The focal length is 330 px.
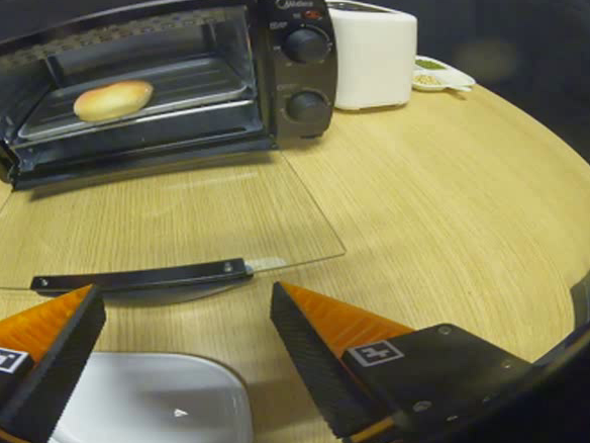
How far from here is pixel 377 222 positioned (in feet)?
0.90

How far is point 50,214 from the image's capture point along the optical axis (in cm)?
25.9

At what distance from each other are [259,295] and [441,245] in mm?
154

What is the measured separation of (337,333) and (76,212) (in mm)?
273

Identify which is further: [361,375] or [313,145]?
[313,145]

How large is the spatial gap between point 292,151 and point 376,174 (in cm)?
9.1

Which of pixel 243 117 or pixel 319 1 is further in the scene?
pixel 243 117

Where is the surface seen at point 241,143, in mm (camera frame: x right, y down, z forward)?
(-49, -85, 303)

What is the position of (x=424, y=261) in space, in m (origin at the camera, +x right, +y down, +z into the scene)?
(0.105, 0.038, 0.246)

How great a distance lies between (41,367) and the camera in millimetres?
67

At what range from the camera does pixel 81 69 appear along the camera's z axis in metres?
0.35

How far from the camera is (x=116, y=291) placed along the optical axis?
0.18 m

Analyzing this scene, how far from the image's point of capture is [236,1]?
185 millimetres

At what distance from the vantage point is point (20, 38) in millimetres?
147

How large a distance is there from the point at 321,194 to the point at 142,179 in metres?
0.18

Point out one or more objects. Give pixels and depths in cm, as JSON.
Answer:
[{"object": "oven", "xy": [304, 78], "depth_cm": 25.0}, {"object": "white box", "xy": [373, 54], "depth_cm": 32.6}, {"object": "door handle", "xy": [142, 275], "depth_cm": 18.6}, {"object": "table", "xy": [440, 204], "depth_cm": 28.8}]

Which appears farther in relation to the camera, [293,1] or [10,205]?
[10,205]

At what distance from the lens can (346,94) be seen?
0.37m
